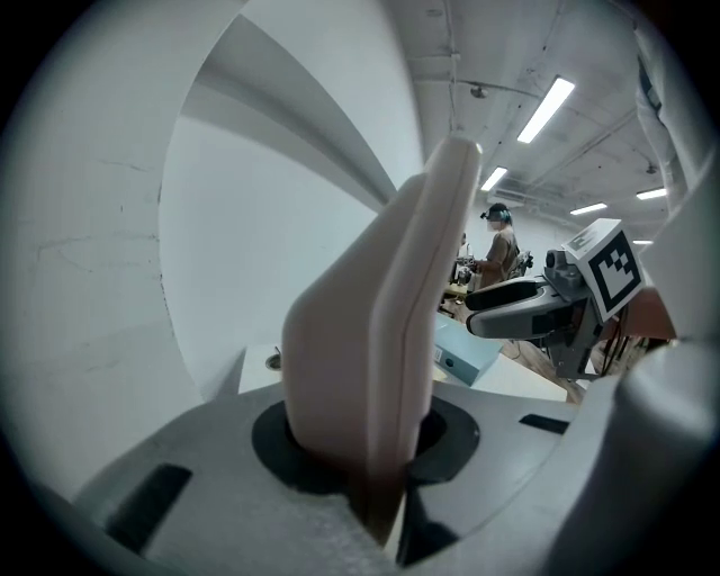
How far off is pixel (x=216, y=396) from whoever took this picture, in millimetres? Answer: about 350 millimetres
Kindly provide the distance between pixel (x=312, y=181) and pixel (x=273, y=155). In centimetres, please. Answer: about 19.5 centimetres
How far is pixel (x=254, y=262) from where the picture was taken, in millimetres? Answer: about 441 millimetres
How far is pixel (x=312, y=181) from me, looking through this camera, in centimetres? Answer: about 57.9 centimetres
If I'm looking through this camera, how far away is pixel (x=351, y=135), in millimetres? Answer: about 517 millimetres
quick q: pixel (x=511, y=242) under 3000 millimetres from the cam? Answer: yes
